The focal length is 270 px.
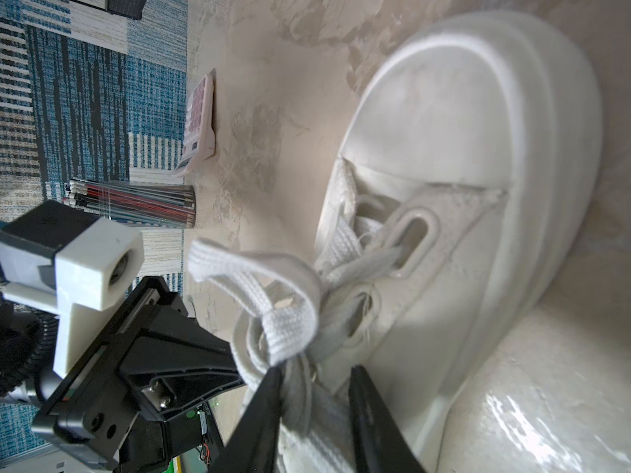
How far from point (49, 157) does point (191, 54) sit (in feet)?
1.097

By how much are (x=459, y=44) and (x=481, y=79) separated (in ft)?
0.042

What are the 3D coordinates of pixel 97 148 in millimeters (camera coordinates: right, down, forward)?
(-453, -172, 553)

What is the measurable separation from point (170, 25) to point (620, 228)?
2.473ft

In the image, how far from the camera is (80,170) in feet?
1.797

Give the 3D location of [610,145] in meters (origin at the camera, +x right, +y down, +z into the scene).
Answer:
(0.093, -0.027, 0.084)

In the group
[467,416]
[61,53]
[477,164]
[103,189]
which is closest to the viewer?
[477,164]

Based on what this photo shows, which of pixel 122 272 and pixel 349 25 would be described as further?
pixel 349 25

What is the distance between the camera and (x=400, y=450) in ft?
0.202

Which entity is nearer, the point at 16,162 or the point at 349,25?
the point at 349,25

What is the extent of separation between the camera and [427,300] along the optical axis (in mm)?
83

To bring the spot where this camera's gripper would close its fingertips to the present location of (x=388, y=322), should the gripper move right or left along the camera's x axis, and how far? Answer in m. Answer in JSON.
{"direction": "right", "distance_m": 0.025}

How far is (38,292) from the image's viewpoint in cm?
12.6

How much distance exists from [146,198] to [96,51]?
29.7 centimetres

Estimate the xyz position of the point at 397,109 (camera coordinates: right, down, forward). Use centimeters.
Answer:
(2.6, -3.8, 8.6)

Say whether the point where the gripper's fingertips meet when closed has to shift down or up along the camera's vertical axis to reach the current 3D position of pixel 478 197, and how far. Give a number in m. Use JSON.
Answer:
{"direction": "up", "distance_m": 0.059}

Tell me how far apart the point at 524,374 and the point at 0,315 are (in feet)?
0.922

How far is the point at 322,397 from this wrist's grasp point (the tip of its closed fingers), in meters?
0.011

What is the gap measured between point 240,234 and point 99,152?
0.444 metres

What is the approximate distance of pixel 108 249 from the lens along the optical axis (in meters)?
0.125

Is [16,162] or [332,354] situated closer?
[332,354]

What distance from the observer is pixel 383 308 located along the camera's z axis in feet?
0.289

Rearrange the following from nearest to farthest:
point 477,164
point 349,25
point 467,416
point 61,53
point 477,164 → point 467,416 → point 349,25 → point 61,53

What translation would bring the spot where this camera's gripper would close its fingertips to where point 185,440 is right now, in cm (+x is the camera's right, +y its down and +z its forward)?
(-22.6, 28.5, 37.6)

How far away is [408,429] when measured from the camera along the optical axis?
0.094 metres

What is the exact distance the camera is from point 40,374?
0.168 m

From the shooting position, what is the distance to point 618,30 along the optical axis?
8.1cm
